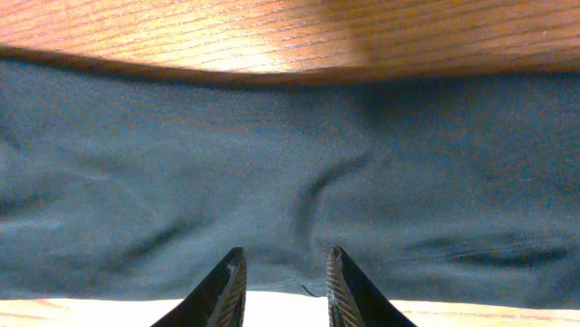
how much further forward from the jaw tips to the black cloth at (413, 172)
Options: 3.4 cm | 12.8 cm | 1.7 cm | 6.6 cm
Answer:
6.6 cm
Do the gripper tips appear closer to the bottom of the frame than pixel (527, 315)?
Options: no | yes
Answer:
no
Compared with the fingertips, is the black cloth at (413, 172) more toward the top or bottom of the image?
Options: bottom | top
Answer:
top
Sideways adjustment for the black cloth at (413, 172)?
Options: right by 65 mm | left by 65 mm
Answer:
right by 65 mm
